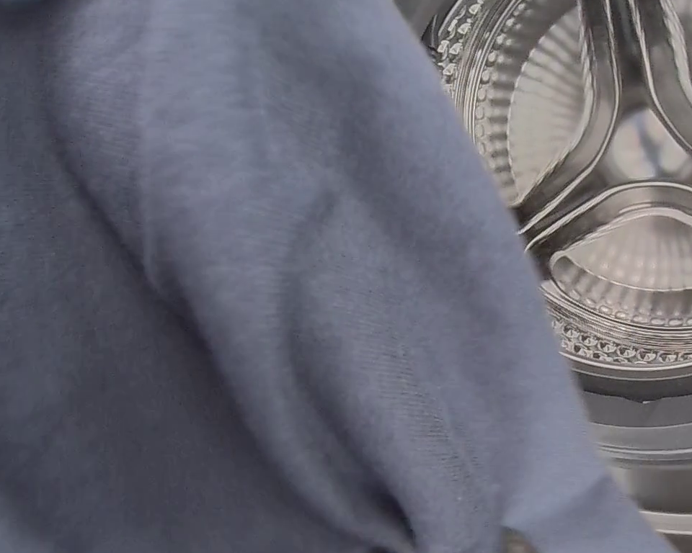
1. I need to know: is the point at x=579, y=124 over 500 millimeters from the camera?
No
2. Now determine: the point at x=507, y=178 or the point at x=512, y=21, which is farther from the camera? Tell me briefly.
The point at x=507, y=178, I'd say.
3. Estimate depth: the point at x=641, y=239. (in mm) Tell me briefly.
About 357 millimeters from the camera.
